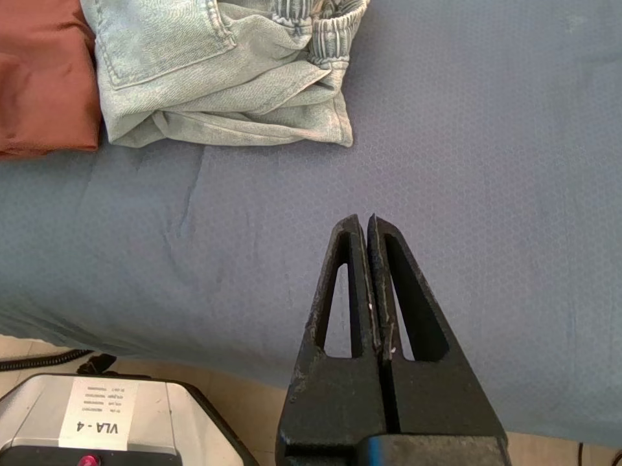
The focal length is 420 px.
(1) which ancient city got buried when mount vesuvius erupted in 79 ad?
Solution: pompeii was buried by the eruption, along with nearby herculaneum.
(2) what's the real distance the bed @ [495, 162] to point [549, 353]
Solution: 23.5 cm
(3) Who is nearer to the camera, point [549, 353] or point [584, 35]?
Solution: point [549, 353]
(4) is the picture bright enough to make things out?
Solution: yes, it's evenly lit and fairly clear
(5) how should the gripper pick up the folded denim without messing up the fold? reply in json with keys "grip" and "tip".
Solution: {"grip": "pinch through all the layers near a thick folded edge", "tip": "lift slowly and keep it level so it doesn't unfold"}
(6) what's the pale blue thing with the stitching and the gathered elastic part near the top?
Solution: it looks like a folded piece of light-wash denim clothing, probably jeans or shorts.
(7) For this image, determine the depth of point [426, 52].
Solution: 56.5 cm
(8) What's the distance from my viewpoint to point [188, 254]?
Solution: 48.4 cm
